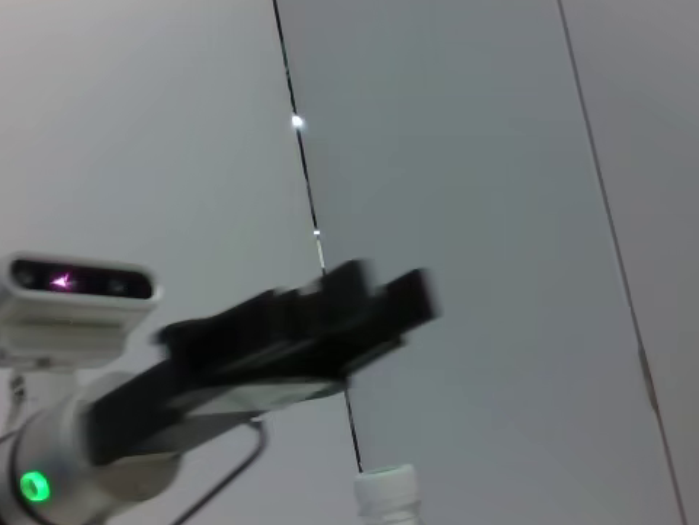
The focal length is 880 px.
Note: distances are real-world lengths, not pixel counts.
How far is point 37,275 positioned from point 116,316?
4.2 centimetres

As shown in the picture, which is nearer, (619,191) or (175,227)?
(619,191)

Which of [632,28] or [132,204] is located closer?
[632,28]

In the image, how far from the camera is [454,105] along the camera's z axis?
826mm

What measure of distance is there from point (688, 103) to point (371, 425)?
49.9cm

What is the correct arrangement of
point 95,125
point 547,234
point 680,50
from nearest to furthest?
point 680,50, point 547,234, point 95,125

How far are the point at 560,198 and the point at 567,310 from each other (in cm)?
9.4

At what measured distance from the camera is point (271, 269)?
985 millimetres

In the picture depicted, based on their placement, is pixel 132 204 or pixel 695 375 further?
pixel 132 204

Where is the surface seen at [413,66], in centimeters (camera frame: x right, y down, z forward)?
(6.4, -19.6, 87.1)

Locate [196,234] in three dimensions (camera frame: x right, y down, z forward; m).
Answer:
(-0.164, -0.030, 0.950)

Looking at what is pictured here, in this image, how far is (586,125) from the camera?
704mm

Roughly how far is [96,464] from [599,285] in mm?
465

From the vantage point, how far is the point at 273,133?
3.361 feet

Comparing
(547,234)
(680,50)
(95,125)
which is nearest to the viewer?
(680,50)

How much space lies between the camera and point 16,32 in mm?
902

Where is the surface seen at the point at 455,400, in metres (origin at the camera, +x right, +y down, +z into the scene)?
(0.103, 0.134, 0.858)

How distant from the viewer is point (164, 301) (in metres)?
0.918

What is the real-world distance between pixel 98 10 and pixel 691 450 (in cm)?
72.5

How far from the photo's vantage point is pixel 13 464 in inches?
14.89

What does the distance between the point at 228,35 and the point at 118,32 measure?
129 millimetres

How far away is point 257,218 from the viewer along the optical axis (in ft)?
3.246

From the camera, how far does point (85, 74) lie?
0.927 meters
